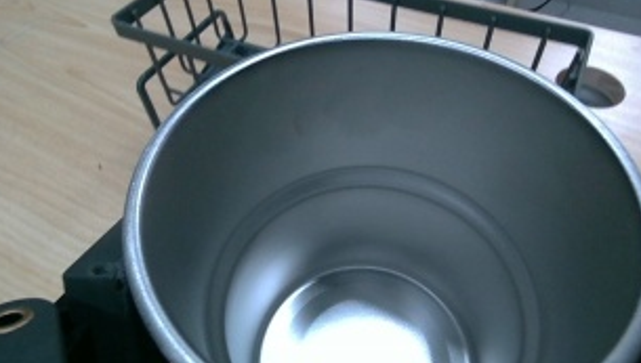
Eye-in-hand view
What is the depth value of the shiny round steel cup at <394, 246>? 4.5 inches
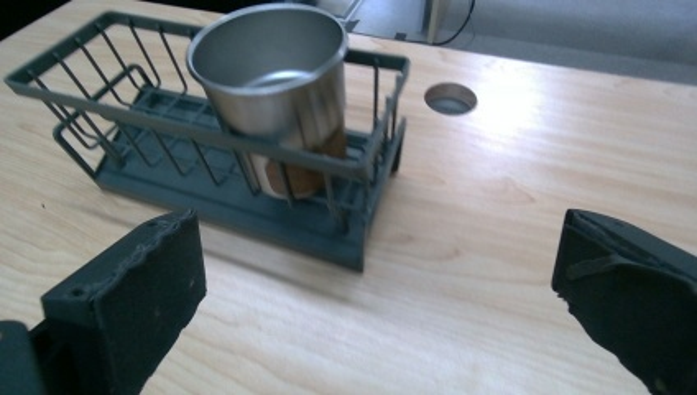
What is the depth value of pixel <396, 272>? 9.4 inches
